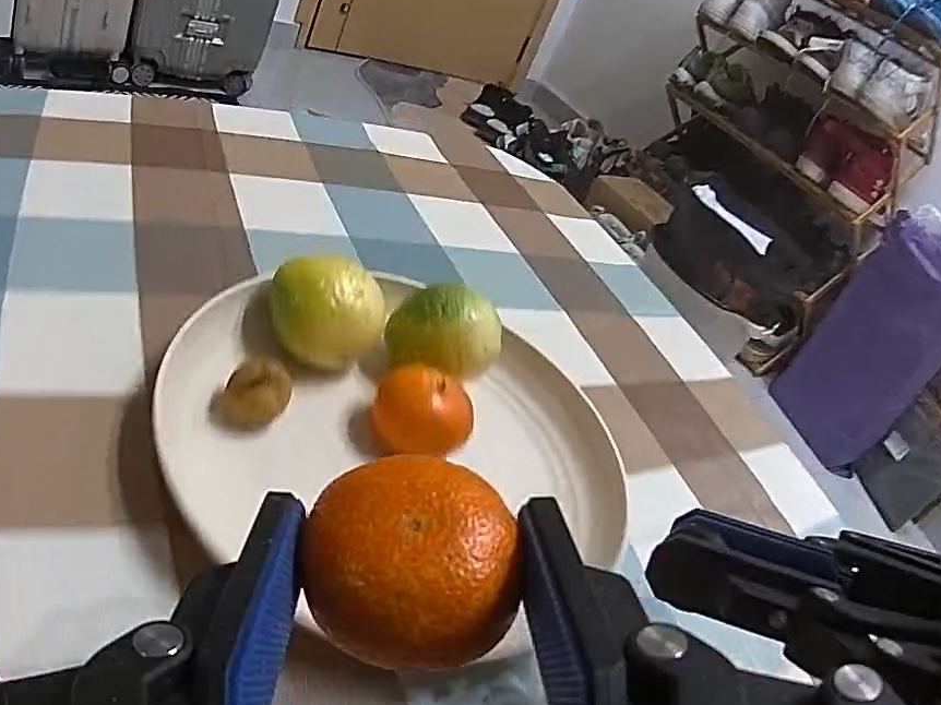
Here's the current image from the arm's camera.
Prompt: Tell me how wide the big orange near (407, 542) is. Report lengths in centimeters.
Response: about 3.8 centimeters

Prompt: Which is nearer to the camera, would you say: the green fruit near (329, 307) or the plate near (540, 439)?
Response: the green fruit

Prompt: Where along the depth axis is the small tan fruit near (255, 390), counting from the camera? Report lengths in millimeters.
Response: about 251 millimeters

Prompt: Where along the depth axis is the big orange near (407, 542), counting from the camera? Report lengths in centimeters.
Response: about 10.7 centimeters

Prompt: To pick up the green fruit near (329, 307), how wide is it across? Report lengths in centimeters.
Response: about 4.9 centimeters

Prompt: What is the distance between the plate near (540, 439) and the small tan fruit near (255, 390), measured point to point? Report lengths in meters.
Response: about 0.141 meters

